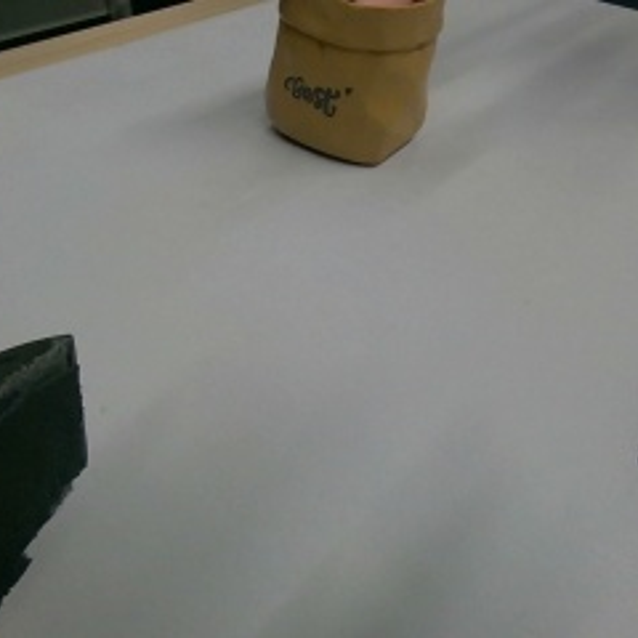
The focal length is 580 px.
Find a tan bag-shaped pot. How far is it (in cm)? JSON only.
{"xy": [352, 59], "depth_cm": 26.0}
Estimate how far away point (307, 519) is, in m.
0.160
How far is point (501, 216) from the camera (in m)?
0.274
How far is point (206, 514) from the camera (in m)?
0.159
